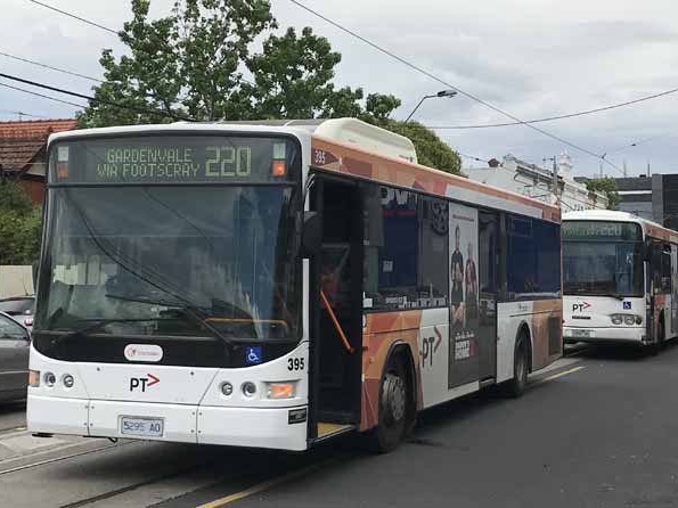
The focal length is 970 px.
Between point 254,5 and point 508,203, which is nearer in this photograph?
point 508,203

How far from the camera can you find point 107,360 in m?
8.08

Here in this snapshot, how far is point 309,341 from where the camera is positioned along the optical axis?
808 cm

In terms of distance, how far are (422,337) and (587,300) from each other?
11.5 metres

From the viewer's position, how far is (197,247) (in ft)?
26.2

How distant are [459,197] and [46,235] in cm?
542

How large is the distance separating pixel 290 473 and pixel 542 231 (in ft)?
27.4

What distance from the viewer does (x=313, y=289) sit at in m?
8.21

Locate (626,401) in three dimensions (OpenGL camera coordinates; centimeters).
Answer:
(438, -225, -1469)

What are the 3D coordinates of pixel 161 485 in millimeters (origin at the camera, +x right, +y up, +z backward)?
(-1521, -1985, -8320)

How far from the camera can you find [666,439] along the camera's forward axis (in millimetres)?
11264

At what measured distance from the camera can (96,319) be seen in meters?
8.17

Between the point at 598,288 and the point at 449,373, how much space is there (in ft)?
34.7

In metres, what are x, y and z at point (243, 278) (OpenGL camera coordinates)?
(-0.78, -0.20, -7.88)

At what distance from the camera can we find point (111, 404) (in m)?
7.99

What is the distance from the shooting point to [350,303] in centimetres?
919

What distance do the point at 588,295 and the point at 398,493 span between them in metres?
14.0

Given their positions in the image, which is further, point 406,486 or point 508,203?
point 508,203

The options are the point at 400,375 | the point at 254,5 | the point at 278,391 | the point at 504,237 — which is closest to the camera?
the point at 278,391

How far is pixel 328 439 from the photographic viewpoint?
8566 mm

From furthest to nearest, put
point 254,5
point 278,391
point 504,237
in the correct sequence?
point 254,5
point 504,237
point 278,391

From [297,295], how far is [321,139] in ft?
4.81

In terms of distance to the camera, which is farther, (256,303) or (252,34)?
(252,34)
